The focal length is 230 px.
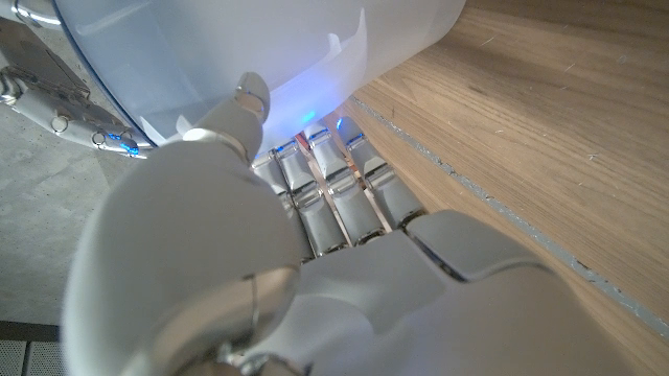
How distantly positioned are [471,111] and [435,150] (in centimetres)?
10.0

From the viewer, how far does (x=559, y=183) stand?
235 mm

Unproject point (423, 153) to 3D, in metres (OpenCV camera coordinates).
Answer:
(0.163, -0.064, 0.404)

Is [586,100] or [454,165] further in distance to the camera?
[454,165]

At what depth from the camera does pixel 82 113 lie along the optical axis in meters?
0.231

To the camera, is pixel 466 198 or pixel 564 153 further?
pixel 466 198

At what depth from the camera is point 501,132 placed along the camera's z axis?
0.260 m

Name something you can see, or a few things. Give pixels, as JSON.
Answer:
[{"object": "pitcher", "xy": [261, 47]}]

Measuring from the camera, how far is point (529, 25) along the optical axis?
0.189 metres

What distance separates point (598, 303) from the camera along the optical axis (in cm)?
27.1

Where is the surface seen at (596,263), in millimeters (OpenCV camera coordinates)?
(282, 68, 248)

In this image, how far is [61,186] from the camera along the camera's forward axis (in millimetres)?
860

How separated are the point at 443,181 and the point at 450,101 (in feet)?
0.459

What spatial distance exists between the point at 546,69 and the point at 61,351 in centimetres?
195.9

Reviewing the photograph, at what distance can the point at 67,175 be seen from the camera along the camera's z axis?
851mm

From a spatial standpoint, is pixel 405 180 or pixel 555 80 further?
pixel 405 180

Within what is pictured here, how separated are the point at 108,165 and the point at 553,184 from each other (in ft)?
4.176

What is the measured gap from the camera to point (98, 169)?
2.931 feet
